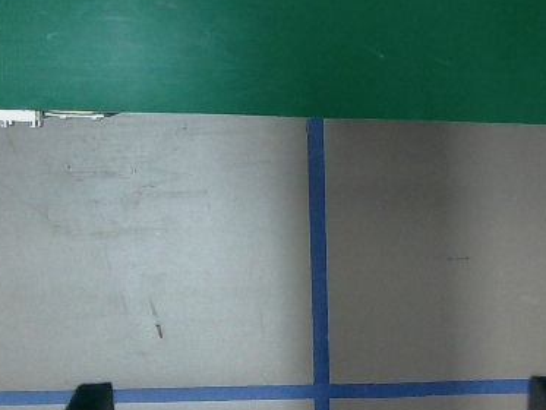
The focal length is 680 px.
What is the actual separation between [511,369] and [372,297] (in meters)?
0.101

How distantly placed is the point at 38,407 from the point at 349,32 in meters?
0.314

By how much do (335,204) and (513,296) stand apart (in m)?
0.125

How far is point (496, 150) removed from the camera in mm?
407

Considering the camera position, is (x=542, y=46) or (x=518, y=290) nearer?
(x=542, y=46)

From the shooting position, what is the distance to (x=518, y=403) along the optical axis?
0.446 m

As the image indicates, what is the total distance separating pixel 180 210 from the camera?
1.369 ft

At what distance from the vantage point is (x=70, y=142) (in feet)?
1.339

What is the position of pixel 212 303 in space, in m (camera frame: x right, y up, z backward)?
(-0.038, -0.062, -0.432)

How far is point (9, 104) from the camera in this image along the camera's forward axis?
331 mm

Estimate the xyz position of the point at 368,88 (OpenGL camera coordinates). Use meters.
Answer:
(0.046, 0.057, -0.327)

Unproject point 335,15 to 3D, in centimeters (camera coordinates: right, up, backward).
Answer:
(3.0, 9.1, -32.0)

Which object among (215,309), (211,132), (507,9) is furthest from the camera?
(215,309)

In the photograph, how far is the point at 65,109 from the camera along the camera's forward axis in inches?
13.01

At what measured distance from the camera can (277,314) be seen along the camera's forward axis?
17.03 inches

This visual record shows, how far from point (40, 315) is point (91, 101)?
17.1 cm

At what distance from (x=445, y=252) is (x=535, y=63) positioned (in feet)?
0.454

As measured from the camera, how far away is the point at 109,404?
0.142 m

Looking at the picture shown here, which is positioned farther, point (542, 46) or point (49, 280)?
point (49, 280)

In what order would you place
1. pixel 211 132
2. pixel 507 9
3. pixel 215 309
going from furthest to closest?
pixel 215 309 > pixel 211 132 > pixel 507 9

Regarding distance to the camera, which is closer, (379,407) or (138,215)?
(138,215)

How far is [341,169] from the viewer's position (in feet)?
1.343

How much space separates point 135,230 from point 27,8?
15.3 cm
